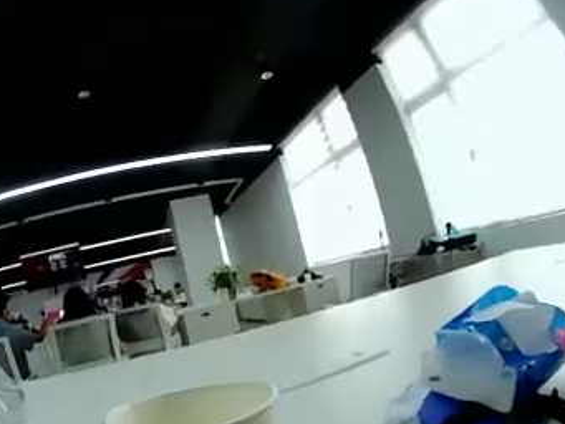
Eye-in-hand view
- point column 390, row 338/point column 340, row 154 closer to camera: point column 390, row 338
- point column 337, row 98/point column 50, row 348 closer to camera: point column 50, row 348
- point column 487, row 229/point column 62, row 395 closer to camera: point column 62, row 395
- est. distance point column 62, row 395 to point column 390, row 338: 0.7 m
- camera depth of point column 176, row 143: 4.5 m
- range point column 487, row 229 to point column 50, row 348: 3.4 m
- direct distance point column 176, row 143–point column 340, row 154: 2.1 m
